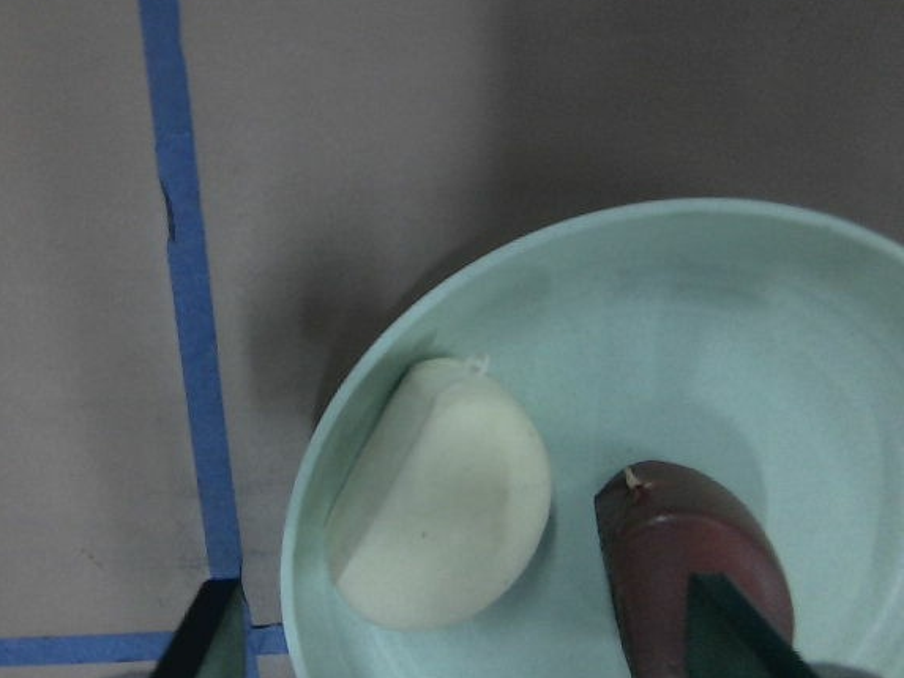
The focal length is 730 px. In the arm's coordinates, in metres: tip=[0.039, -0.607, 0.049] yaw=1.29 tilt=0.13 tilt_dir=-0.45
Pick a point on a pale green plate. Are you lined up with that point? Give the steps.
Pale green plate: pixel (720, 338)
Going straight down, the gripper lands at: (457, 570)
Offset right in the picture ≈ 0.070 m
Offset up in the picture ≈ 0.046 m
Picture right, in the arm's axes = (cos(yaw), sin(yaw)) = (cos(1.29), sin(1.29)) = (0.277, 0.961)
Picture up, in the arm's axes = (-sin(yaw), cos(yaw)) = (-0.961, 0.277)
Move = offset right × picture right + offset up × picture up = 0.070 × (0.277, 0.961) + 0.046 × (-0.961, 0.277) = (-0.025, 0.080) m
New position = tip + move = (0.039, -0.607) + (-0.025, 0.080) = (0.014, -0.527) m
Distance to move = √((-0.025)² + 0.080²) = 0.084 m
Lined up (within 0.02 m)? 0.084 ≥ 0.02, so no
